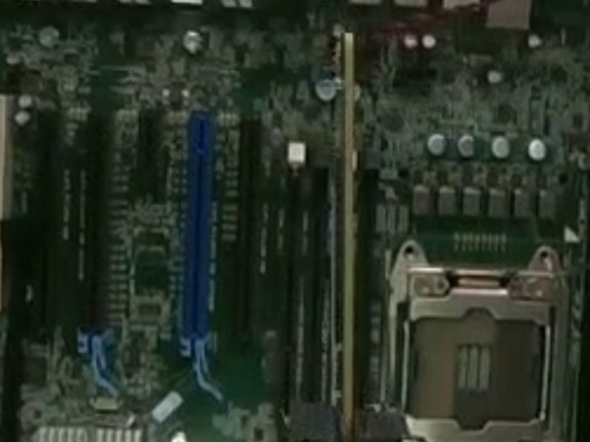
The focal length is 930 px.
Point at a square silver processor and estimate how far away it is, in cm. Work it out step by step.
Pixel: (478, 332)
Edge pixels: (393, 356), (567, 356)
Apparent size = 567 − 393 = 174 px
Real size ≈ 7.3 cm
Distance from the camera = focal length × real size / apparent size = 930 × 7.3 / 174 = 39.0 cm
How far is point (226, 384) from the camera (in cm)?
38.5
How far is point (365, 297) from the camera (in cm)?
38.4
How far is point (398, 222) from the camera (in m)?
0.384
